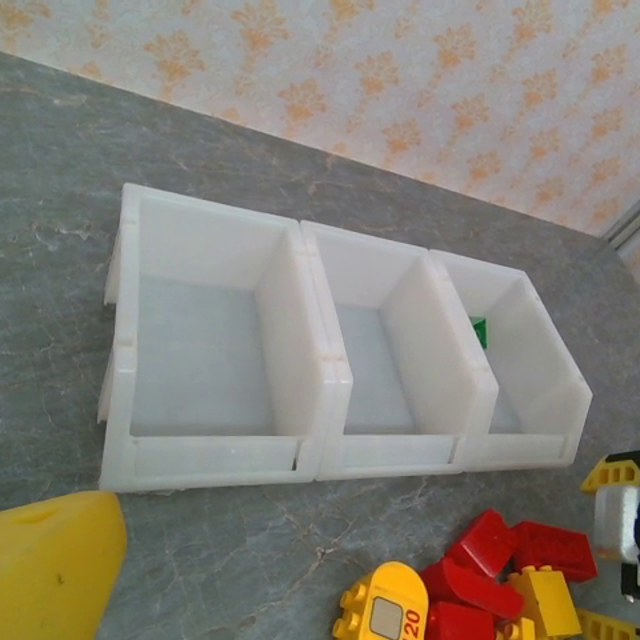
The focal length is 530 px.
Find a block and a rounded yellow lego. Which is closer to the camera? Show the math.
Block: at (550, 606), depth ≈ 34.0 cm
Rounded yellow lego: at (386, 606), depth ≈ 29.0 cm
Comparison: 29.0 < 34.0
Answer: rounded yellow lego
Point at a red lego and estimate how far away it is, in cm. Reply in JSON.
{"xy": [543, 546], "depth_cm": 38.5}
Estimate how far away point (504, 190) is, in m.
0.80
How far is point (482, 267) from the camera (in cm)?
47.9
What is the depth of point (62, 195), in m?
0.40
